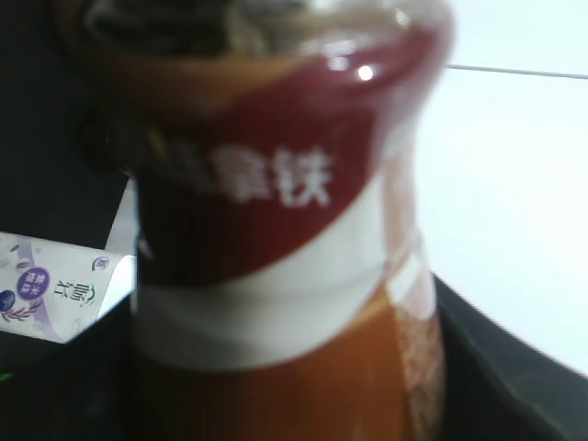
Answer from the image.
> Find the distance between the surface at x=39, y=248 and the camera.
10.9in
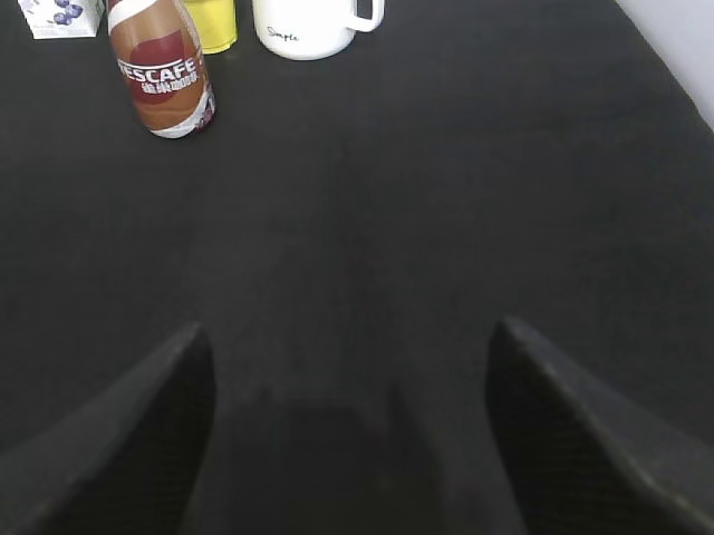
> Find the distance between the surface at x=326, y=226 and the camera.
12.9in
